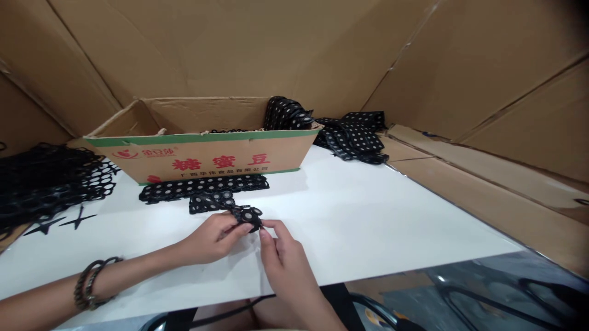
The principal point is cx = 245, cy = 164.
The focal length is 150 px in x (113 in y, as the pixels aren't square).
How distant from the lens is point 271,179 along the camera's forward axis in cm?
36.7

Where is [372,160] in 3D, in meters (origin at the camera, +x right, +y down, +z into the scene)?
(0.365, -0.016, 0.417)

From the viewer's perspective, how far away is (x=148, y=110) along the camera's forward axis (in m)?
0.439

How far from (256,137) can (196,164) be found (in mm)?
145

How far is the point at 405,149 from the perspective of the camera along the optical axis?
0.484 metres

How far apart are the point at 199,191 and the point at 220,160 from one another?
102mm

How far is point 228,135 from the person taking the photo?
0.829 ft

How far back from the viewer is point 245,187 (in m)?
0.336

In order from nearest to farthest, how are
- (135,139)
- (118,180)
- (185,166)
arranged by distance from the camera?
1. (135,139)
2. (185,166)
3. (118,180)

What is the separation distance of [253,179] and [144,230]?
24.4cm

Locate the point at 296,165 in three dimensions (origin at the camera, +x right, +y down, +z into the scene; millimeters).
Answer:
(134, 3, 377)

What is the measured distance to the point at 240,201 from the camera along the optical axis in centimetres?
31.0

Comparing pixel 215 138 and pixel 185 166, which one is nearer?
pixel 215 138

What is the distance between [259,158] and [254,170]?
5.2cm

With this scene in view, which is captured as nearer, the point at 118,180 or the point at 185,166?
the point at 185,166

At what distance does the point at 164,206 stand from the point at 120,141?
0.585 feet

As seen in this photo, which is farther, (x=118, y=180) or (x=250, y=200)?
(x=118, y=180)

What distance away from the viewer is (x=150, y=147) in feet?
0.839

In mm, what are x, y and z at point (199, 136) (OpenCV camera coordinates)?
(-78, -63, 248)

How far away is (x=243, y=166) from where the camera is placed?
333 mm

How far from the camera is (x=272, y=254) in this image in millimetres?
183

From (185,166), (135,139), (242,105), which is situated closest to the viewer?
(135,139)

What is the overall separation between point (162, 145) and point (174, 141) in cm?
2.6
